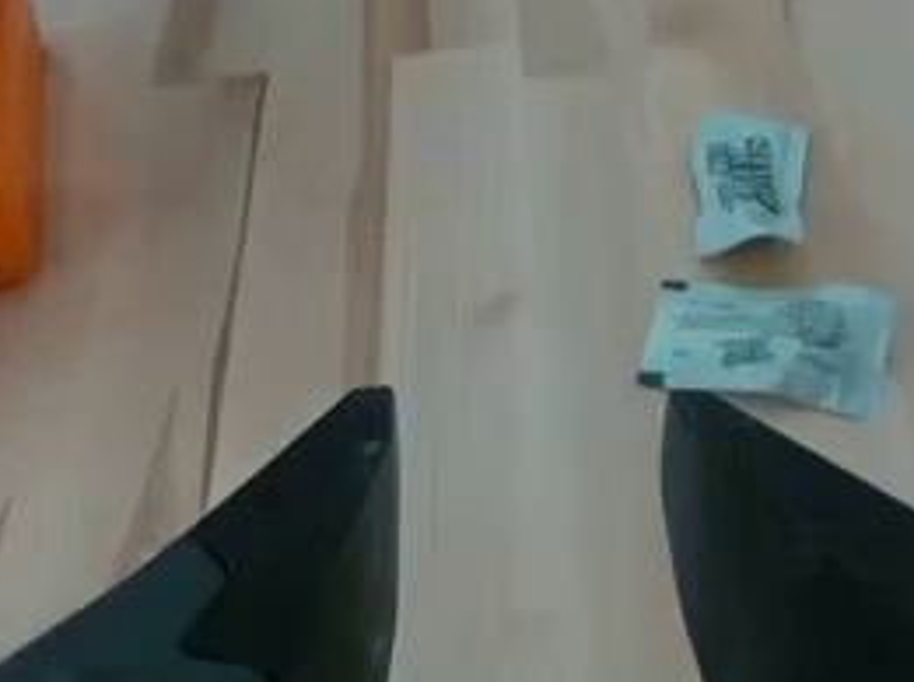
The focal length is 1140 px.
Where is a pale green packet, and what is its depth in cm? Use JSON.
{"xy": [775, 341], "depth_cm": 28.2}
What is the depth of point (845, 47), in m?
0.36
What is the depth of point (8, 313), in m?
0.34
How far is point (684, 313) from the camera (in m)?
0.30
